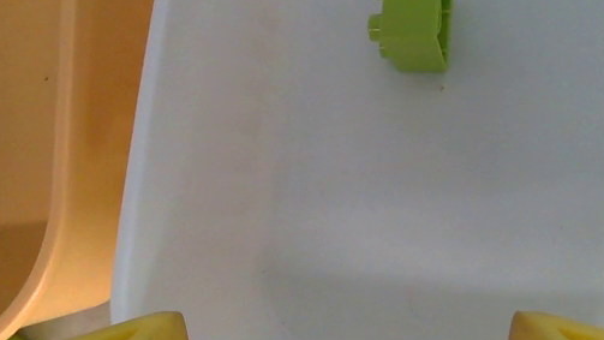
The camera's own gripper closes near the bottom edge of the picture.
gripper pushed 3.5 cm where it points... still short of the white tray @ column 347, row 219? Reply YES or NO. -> YES
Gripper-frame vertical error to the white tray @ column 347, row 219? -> 2.7 cm down
